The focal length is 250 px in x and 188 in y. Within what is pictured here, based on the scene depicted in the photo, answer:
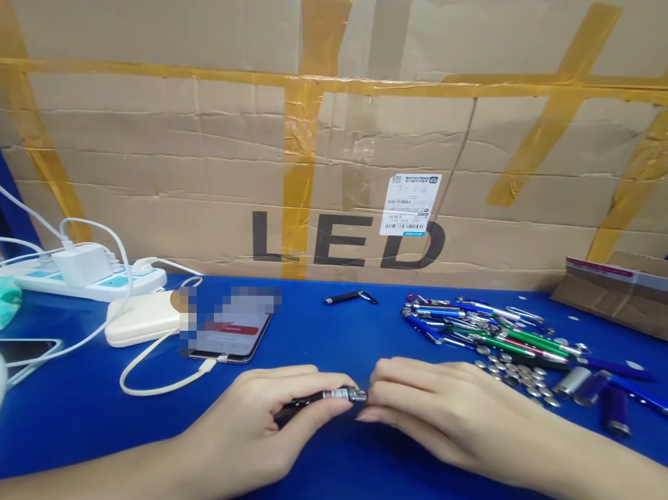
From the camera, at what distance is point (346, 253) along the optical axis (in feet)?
1.45

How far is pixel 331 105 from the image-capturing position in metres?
0.33

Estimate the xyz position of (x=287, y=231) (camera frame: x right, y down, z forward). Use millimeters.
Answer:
(-82, -42, 416)

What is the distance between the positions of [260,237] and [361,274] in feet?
0.68

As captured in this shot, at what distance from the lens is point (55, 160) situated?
12.23 inches

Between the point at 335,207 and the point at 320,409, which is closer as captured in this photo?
the point at 320,409

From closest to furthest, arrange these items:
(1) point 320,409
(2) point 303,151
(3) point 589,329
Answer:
(1) point 320,409 < (2) point 303,151 < (3) point 589,329

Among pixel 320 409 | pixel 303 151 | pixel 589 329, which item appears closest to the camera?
pixel 320 409

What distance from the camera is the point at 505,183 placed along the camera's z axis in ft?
1.31

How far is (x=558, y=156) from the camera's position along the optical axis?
1.264ft

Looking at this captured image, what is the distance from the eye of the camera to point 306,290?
426 millimetres

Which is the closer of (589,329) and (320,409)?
(320,409)

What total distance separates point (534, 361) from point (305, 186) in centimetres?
39.9

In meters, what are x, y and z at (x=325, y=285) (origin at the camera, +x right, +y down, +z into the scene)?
(-0.019, 0.088, 0.463)

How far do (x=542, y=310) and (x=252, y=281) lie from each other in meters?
0.48

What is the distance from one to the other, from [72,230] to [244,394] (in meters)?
0.49

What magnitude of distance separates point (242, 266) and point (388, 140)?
1.172ft

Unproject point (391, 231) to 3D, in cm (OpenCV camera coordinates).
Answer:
(9.4, -4.2, 42.8)

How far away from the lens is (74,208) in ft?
1.15

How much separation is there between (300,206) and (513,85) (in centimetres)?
34.6

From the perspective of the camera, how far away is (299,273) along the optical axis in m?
0.45

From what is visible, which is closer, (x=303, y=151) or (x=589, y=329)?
(x=303, y=151)

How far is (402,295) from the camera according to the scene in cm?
42.8
